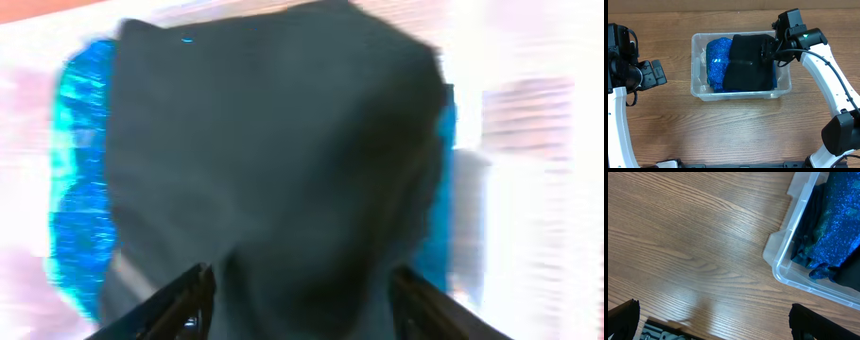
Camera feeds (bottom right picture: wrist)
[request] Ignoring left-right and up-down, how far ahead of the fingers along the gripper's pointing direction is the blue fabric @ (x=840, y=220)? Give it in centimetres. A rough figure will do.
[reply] 19 centimetres.
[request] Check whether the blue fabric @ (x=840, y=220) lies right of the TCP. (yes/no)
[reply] Yes.
